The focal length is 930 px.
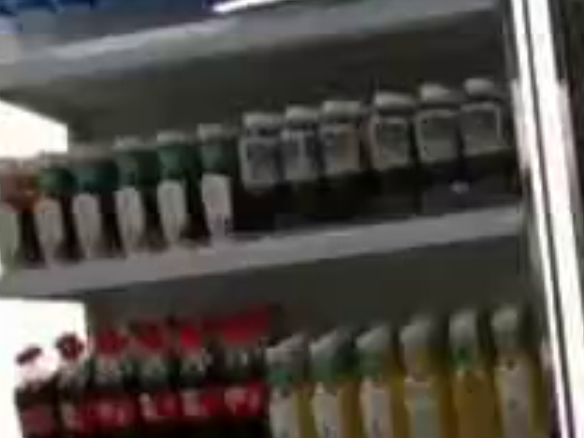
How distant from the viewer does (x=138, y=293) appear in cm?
188.2

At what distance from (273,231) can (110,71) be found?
0.365 metres

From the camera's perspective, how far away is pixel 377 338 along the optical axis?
143.5cm

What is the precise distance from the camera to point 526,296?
166.9 cm

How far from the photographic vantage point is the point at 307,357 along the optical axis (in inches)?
58.45

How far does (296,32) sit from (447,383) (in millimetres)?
586

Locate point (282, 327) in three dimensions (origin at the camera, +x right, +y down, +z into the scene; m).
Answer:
(-0.014, 0.184, 1.609)

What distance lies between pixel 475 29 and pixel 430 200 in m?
0.290

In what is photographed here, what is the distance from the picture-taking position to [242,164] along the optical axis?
153.3 cm

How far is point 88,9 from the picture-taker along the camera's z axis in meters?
1.661

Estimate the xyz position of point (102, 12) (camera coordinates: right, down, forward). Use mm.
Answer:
(-295, -328, 1659)

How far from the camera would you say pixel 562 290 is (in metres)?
1.192

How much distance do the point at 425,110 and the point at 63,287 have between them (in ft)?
2.132

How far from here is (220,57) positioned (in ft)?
5.126

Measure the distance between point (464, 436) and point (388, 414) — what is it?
0.395 ft

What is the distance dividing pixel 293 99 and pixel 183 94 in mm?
192

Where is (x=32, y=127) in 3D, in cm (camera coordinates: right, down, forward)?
(-57.4, -19.7, 232.1)

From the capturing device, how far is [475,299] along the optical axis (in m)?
1.694
